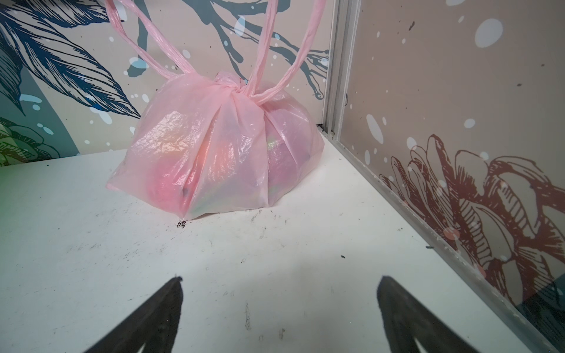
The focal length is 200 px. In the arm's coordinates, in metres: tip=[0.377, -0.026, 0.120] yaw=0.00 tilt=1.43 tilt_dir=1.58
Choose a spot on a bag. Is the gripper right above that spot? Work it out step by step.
Bag: pixel (220, 152)
Spot straight below the gripper: below the image
Offset right in the image ≈ -0.070 m
Offset up in the image ≈ 0.157 m
Image right, in the arm's axes = (cos(yaw), sin(yaw)) = (cos(0.00), sin(0.00)) = (1.000, 0.000)
Image up, in the arm's axes = (-sin(yaw), cos(yaw)) = (0.000, 1.000)
Move = offset right × image right + offset up × image up = -0.070 × (1.000, 0.000) + 0.157 × (0.000, 1.000) = (-0.070, 0.157) m
Target = tip + move = (0.377, -0.026) + (-0.070, 0.157) = (0.307, 0.131) m
Length of the move = √((-0.070)² + 0.157²) = 0.172 m
Lined up (within 0.02 m)? 0.172 ≥ 0.02, so no
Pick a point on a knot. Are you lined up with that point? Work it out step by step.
Knot: pixel (233, 84)
Spot straight below the gripper: below the image
Offset right in the image ≈ -0.063 m
Offset up in the image ≈ 0.239 m
Image right, in the arm's axes = (cos(yaw), sin(yaw)) = (cos(0.00), sin(0.00)) = (1.000, 0.000)
Image up, in the arm's axes = (-sin(yaw), cos(yaw)) = (0.000, 1.000)
Move = offset right × image right + offset up × image up = -0.063 × (1.000, 0.000) + 0.239 × (0.000, 1.000) = (-0.063, 0.239) m
Target = tip + move = (0.377, -0.026) + (-0.063, 0.239) = (0.314, 0.213) m
Length of the move = √((-0.063)² + 0.239²) = 0.247 m
Lined up (within 0.02 m)? 0.247 ≥ 0.02, so no
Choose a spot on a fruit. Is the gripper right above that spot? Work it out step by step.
Fruit: pixel (171, 183)
Spot straight below the gripper: below the image
Offset right in the image ≈ -0.129 m
Offset up in the image ≈ 0.137 m
Image right, in the arm's axes = (cos(yaw), sin(yaw)) = (cos(0.00), sin(0.00)) = (1.000, 0.000)
Image up, in the arm's axes = (-sin(yaw), cos(yaw)) = (0.000, 1.000)
Move = offset right × image right + offset up × image up = -0.129 × (1.000, 0.000) + 0.137 × (0.000, 1.000) = (-0.129, 0.137) m
Target = tip + move = (0.377, -0.026) + (-0.129, 0.137) = (0.248, 0.111) m
Length of the move = √((-0.129)² + 0.137²) = 0.188 m
Lined up (within 0.02 m)? 0.188 ≥ 0.02, so no
